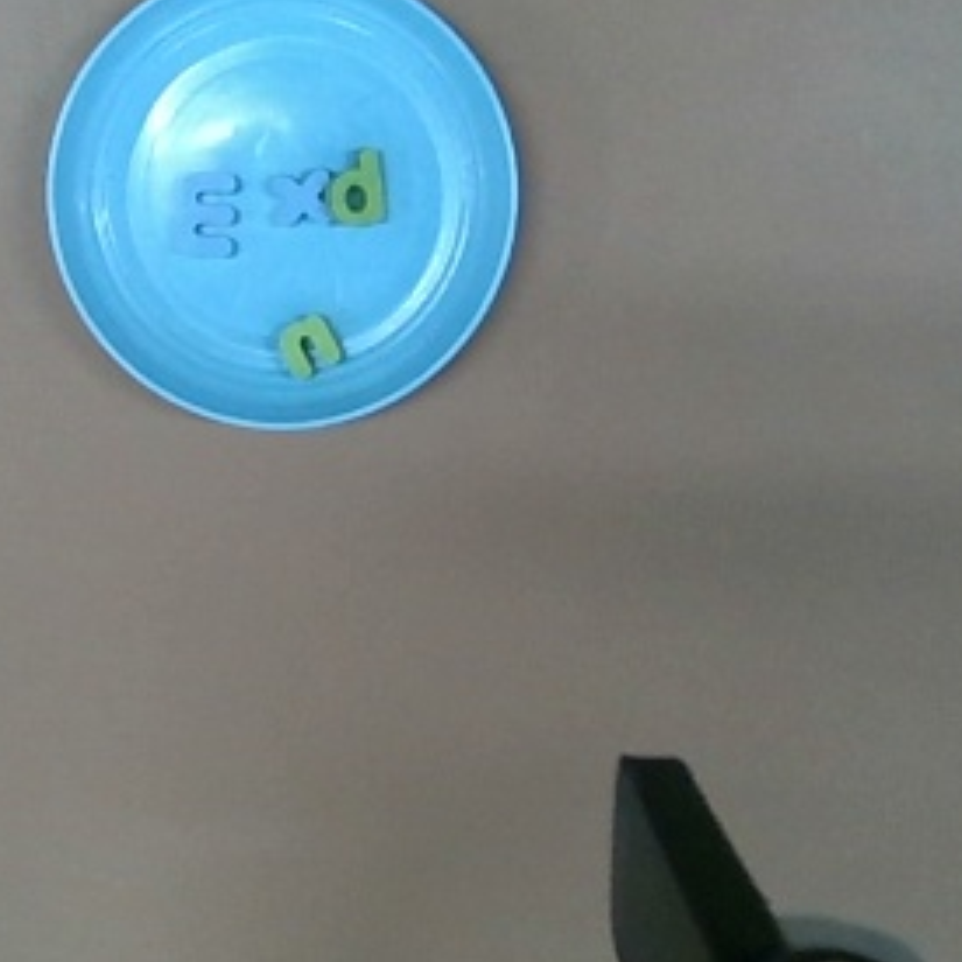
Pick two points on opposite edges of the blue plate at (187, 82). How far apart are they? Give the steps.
Real span ≈ 20.1 cm
Edges: (47, 194), (519, 194)
Apparent span = 519 − 47 = 472 px
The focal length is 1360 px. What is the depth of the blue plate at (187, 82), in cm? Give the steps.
Depth = focal length × real span / apparent span = 1360 × 20.1 / 472 = 57.9 cm
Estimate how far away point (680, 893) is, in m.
0.12
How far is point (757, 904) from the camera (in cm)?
11.8
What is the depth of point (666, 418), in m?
0.61
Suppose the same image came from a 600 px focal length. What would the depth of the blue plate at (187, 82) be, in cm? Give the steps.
Depth = focal length × real span / apparent span = 600 × 20.1 / 472 = 25.6 cm
